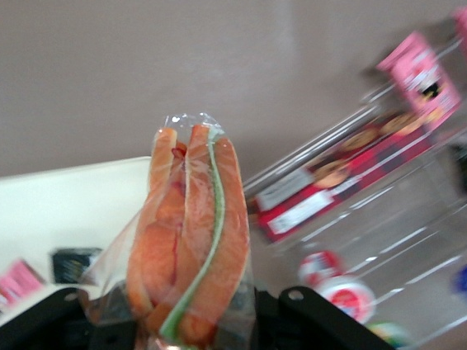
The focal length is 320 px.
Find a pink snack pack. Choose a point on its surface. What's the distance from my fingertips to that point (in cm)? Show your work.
Where the fingertips would meet: pixel (198, 261), depth: about 15.5 cm
Pink snack pack: pixel (422, 82), depth: about 40.6 cm
Forward = object depth - fingertip depth = 40.6 - 15.5 = 25.1 cm
Right of the fingertips: about 27.4 cm
Down from the fingertips: about -14.4 cm
Total distance = sqrt(forward^2 + right^2 + down^2) = sqrt(25.1^2 + 27.4^2 + (-14.4)^2) = 39.9 cm
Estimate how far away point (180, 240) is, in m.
0.109
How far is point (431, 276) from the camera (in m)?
0.495
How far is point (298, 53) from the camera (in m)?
0.467
